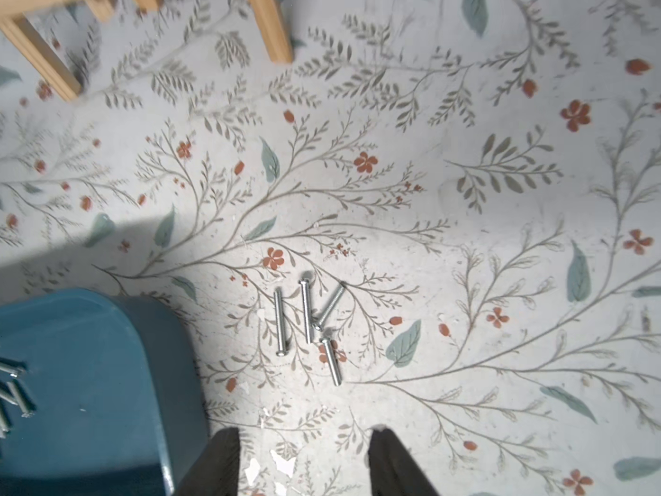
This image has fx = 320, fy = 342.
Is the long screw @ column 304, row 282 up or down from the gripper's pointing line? down
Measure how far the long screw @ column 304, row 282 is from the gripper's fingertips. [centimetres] ~13.6 centimetres
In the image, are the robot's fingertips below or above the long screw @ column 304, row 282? below
